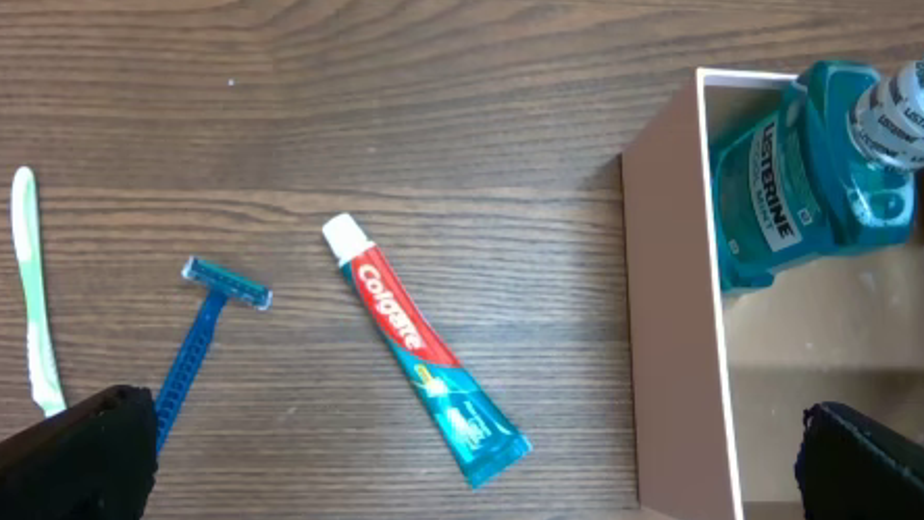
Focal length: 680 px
To bring the fingertips to the red-and-teal toothpaste tube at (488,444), the gripper must move 0.3 inches right, 6.9 inches down and 6.3 inches forward.
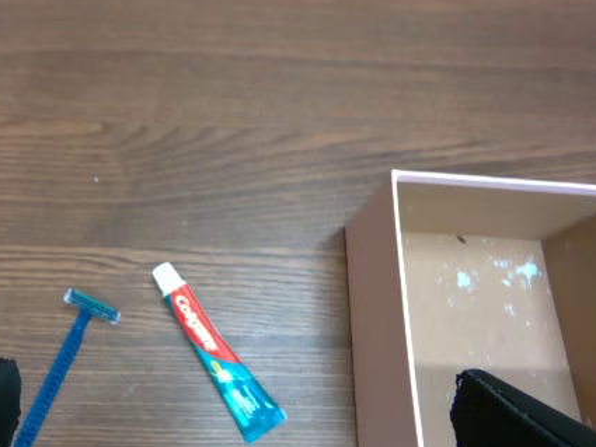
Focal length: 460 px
To bring the fingertips to the red-and-teal toothpaste tube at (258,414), the gripper must move 0.7 inches right, 7.6 inches down and 6.4 inches forward.
